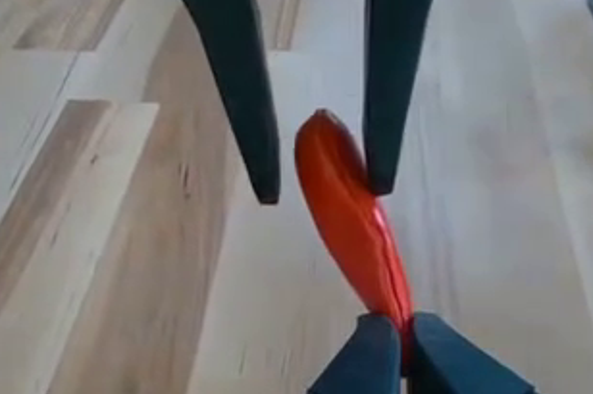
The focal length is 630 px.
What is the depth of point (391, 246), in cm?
11.5
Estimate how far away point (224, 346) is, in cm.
20.7
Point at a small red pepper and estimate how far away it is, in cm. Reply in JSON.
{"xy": [347, 212], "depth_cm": 11.8}
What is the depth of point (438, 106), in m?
0.29
